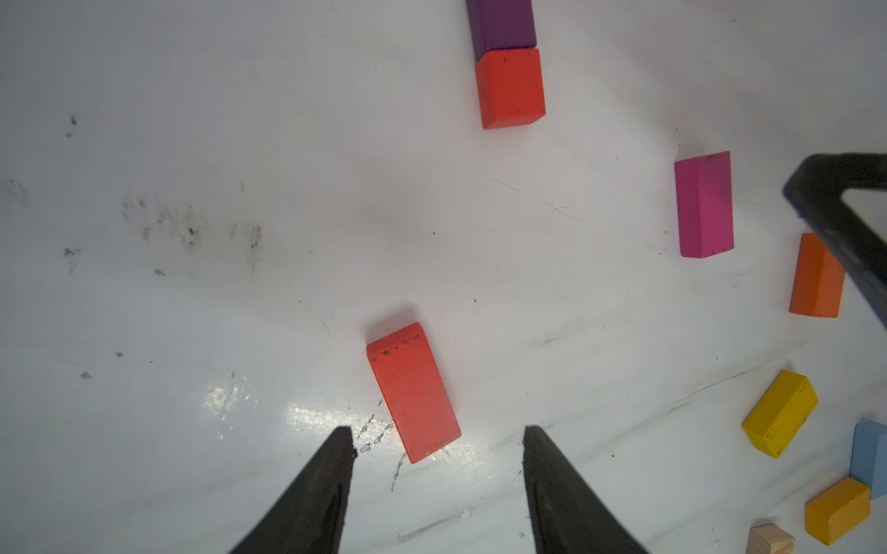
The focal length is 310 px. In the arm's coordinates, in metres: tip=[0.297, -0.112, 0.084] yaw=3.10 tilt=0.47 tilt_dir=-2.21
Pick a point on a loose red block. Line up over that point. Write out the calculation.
Loose red block: at (413, 391)
Where the gripper would land: (406, 370)
Gap right in the image ≈ 0.003 m
Gap up in the image ≈ -0.010 m
Image right, in the arm's axes = (cos(yaw), sin(yaw)) = (cos(3.10), sin(3.10)) = (-0.999, 0.042)
Image up, in the arm's axes = (-sin(yaw), cos(yaw)) = (-0.042, -0.999)
Move = gap right * image right + gap up * image up = 0.003 * (-0.999, 0.042) + (-0.010) * (-0.042, -0.999) = (-0.003, 0.010) m
Target = tip + move = (0.297, -0.112) + (-0.003, 0.010) = (0.294, -0.102) m
Distance to move = sqrt((-0.003)^2 + 0.010^2) = 0.010 m
Lined up before the move (within 0.02 m)? 0.010 < 0.02, so yes
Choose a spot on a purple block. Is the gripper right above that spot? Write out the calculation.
Purple block: at (501, 24)
Where the gripper would land: (406, 370)
Gap right in the image ≈ 0.048 m
Gap up in the image ≈ 0.156 m
Image right, in the arm's axes = (cos(yaw), sin(yaw)) = (cos(3.10), sin(3.10)) = (-0.999, 0.042)
Image up, in the arm's axes = (-sin(yaw), cos(yaw)) = (-0.042, -0.999)
Move = gap right * image right + gap up * image up = 0.048 * (-0.999, 0.042) + 0.156 * (-0.042, -0.999) = (-0.055, -0.154) m
Target = tip + move = (0.297, -0.112) + (-0.055, -0.154) = (0.242, -0.266) m
Distance to move = sqrt((-0.055)^2 + (-0.154)^2) = 0.164 m
Lined up (within 0.02 m)? 0.164 >= 0.02, so no
